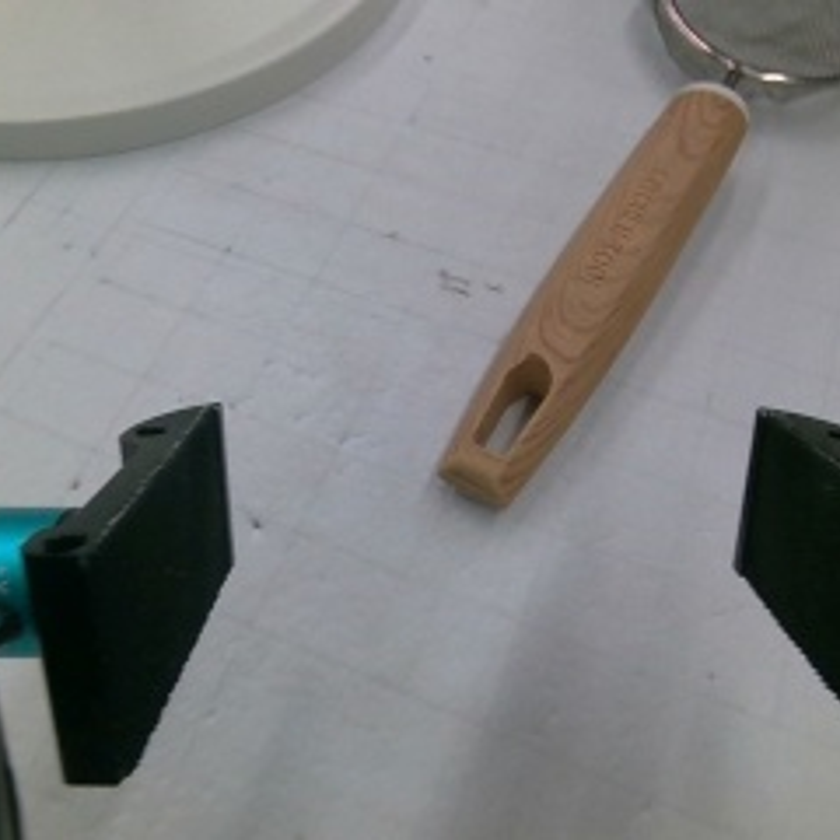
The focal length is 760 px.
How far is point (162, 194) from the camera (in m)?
0.198
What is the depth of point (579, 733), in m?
0.137
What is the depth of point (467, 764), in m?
0.134
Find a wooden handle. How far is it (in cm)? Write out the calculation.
Position in the image: (596, 292)
Opposite edges: (553, 264), (639, 319)
Size in pixels = sqrt((639 - 553)^2 + (319 - 264)^2) = 102 px
True size: about 2.2 cm
Depth = focal length * true size / size in pixels = 760 * 2.2 / 102 = 16.4 cm
